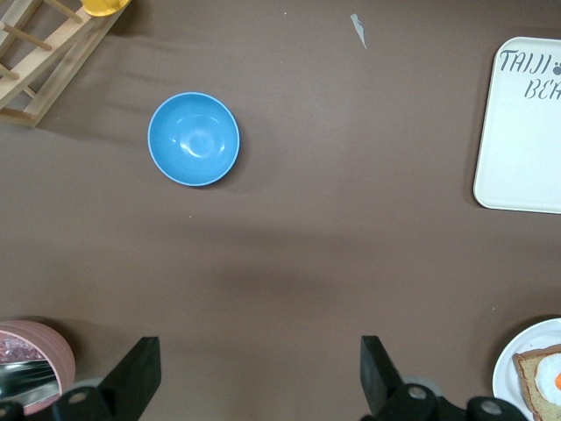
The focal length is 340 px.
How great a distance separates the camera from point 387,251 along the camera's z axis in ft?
1.884

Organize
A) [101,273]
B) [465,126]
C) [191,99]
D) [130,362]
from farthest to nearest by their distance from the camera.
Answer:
[101,273]
[465,126]
[191,99]
[130,362]

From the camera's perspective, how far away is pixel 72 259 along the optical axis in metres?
0.576

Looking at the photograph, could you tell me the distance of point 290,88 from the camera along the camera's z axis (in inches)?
21.01

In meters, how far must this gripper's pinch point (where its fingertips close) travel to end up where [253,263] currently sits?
0.415

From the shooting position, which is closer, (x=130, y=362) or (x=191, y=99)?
(x=130, y=362)

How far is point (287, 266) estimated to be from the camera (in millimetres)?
578

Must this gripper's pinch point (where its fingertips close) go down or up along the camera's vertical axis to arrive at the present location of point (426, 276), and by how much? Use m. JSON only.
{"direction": "down", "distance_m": 0.045}

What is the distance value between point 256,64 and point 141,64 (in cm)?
18.0

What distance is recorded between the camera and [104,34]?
0.515 metres

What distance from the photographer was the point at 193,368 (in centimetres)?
60.7

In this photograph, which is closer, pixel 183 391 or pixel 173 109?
pixel 173 109

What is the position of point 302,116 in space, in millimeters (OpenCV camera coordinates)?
(31, -156, 540)

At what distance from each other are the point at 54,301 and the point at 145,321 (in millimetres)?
161

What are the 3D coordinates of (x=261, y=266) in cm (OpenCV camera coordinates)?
(-3.7, 8.8, 57.8)

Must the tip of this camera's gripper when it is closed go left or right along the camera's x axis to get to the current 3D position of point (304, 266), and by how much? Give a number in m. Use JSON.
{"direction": "right", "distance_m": 0.046}

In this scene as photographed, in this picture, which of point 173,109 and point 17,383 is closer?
point 173,109

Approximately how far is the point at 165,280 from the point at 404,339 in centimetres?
43.1

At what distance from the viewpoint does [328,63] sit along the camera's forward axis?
52.8 cm

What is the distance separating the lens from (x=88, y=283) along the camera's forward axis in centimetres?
58.3

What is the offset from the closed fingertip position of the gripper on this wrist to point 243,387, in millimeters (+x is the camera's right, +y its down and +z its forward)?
(-63, 251, 448)

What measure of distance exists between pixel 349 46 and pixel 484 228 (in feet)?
1.219

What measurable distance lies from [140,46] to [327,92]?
0.299m

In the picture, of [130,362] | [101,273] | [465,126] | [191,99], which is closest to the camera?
[130,362]

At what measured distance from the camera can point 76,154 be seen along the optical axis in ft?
1.800

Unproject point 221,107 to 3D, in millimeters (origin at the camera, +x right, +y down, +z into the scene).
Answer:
(-90, -155, 492)

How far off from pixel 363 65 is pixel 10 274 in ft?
2.252
